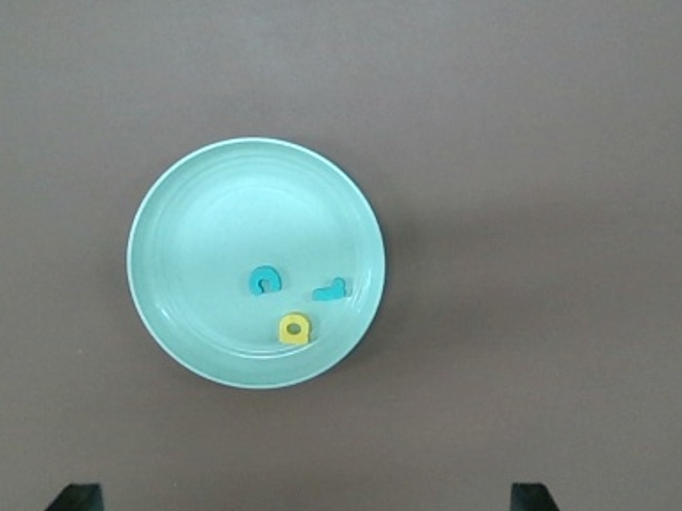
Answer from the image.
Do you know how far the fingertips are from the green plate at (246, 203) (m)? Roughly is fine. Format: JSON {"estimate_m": 0.40}
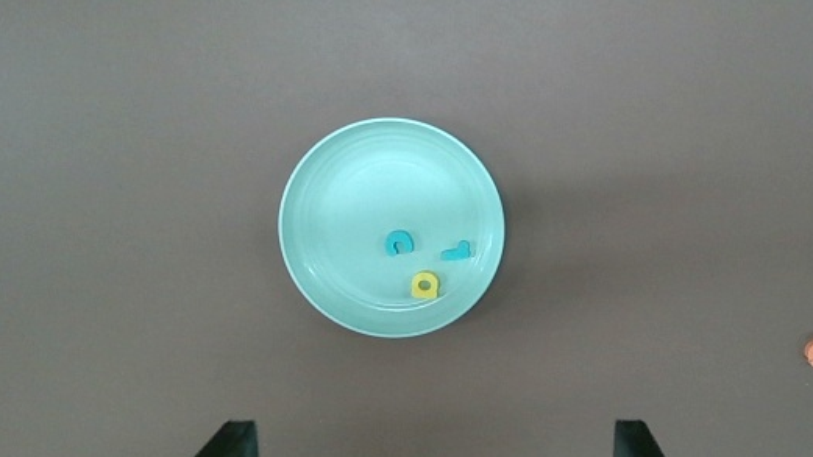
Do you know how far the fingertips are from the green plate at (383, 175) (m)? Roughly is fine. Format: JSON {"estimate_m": 0.40}
